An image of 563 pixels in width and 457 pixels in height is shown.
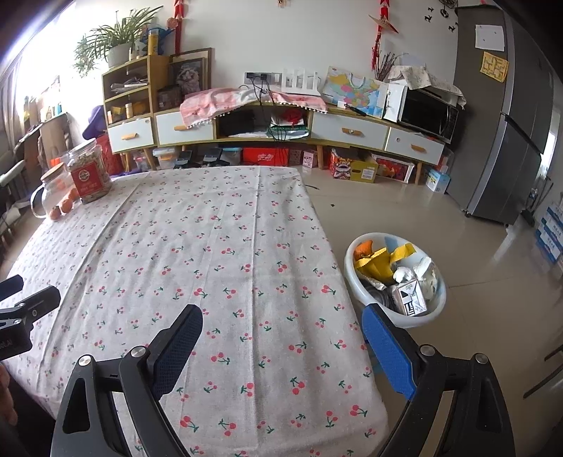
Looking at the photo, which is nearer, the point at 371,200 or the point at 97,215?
the point at 97,215

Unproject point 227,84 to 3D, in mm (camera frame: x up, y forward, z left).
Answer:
(1061, 1082, 363)

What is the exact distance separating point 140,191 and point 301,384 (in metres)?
0.494

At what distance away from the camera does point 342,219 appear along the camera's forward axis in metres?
0.925

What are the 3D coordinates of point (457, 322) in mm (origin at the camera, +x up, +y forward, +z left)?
(-267, 556, -627)

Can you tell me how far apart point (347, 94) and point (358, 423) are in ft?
5.021

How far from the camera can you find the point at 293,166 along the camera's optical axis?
1.305 meters

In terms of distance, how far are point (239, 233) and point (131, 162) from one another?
144.8 centimetres

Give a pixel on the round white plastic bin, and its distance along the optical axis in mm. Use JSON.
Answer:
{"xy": [434, 311], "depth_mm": 251}

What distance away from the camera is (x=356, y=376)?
182 millimetres

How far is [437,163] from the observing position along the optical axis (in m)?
1.178

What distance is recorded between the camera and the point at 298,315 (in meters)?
0.233

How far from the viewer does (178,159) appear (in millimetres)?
1101

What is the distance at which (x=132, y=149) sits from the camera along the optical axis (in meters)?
1.051

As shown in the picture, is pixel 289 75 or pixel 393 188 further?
pixel 393 188

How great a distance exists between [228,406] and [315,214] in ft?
1.076

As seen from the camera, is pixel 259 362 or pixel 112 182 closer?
pixel 259 362

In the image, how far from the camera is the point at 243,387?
6.57 inches
